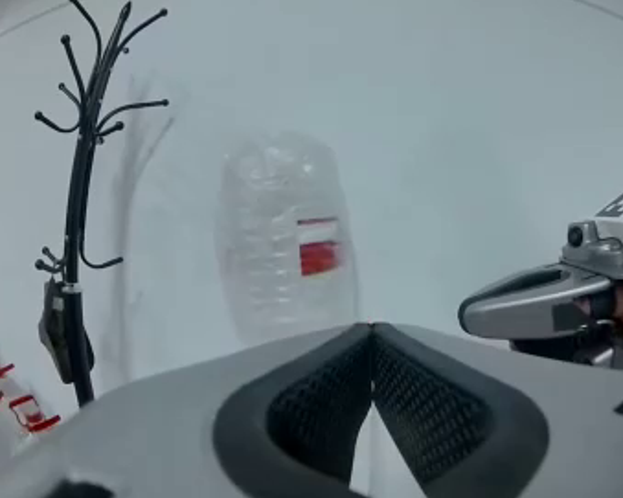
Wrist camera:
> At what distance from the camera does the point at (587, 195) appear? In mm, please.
637 millimeters.
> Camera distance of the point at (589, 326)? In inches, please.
5.0 inches.
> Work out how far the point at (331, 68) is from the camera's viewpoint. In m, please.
0.729 meters.
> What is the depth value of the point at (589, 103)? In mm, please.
600 millimeters.
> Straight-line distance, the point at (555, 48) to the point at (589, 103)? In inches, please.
9.9 inches.
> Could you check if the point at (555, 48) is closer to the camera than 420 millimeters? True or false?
False.
